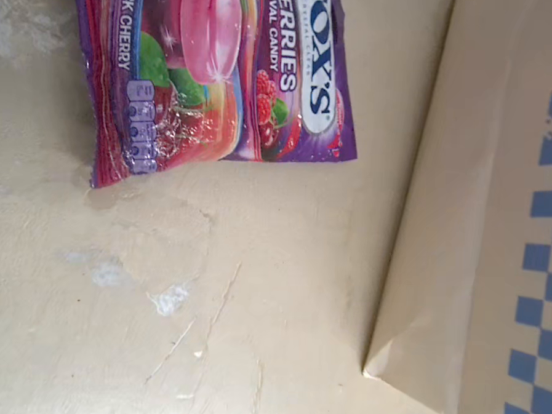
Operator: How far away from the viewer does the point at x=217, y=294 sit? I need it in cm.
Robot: 23.0
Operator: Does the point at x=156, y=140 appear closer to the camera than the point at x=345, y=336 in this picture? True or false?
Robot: True
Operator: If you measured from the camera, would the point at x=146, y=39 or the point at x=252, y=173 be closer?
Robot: point at x=146, y=39
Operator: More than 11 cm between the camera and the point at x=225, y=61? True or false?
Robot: True
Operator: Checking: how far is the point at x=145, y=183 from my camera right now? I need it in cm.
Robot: 20.9
